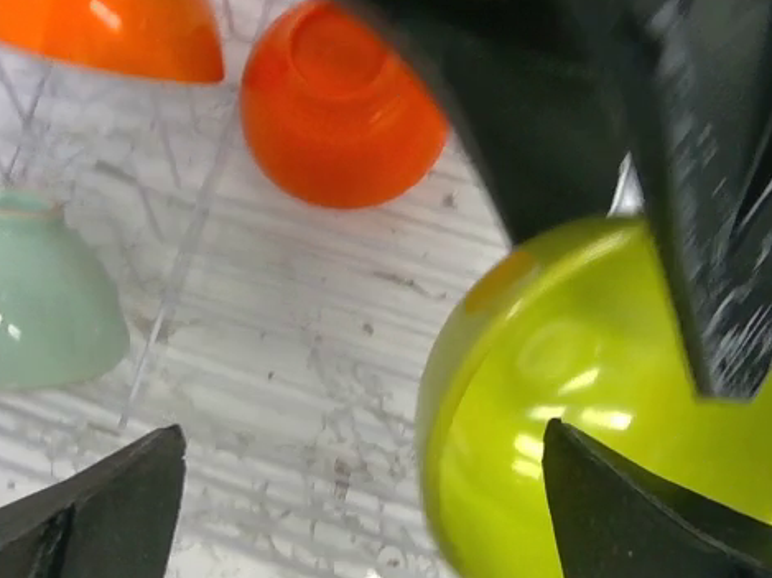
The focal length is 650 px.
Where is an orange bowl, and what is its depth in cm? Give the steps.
Location: (344, 127)
Opposite edges: (258, 41), (406, 189)
Size in pixels = sqrt((406 - 258)**2 + (189 - 41)**2) = 209 px
Actual size ~ 10.0 cm
Distance from the camera = focal length * actual size / size in pixels = 650 * 10.0 / 209 = 31.1 cm
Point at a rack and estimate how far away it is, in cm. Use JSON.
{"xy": [285, 320], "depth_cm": 36.1}
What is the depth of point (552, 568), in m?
0.17
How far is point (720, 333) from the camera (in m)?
0.13
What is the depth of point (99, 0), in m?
0.26
